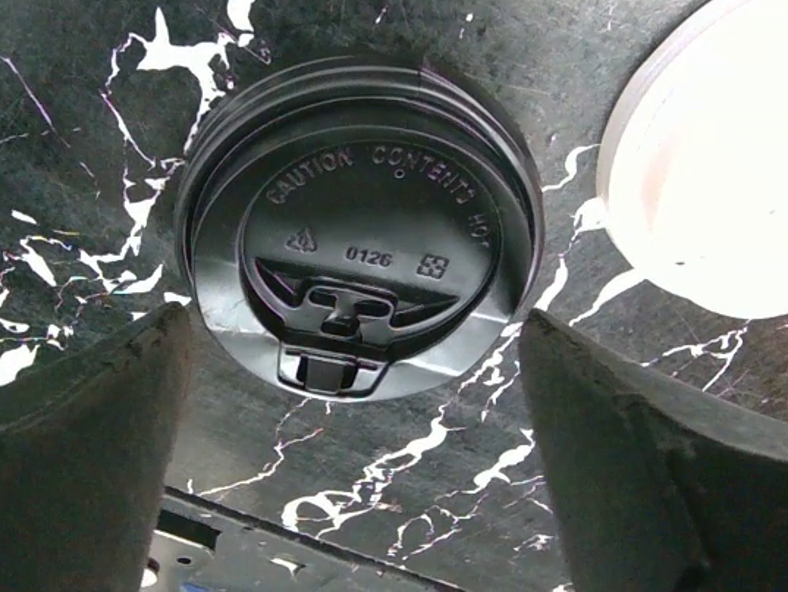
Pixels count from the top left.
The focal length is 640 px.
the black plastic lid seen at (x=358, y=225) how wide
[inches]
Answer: Around 3.2 inches across.
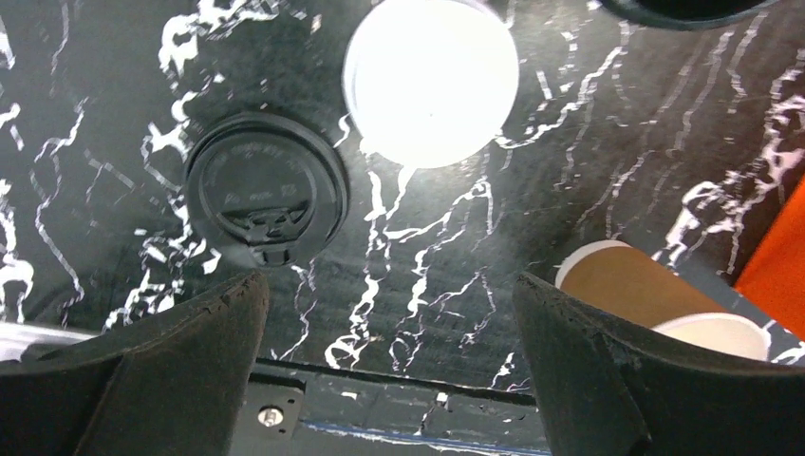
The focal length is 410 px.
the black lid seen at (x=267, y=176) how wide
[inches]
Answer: Around 3.3 inches across.
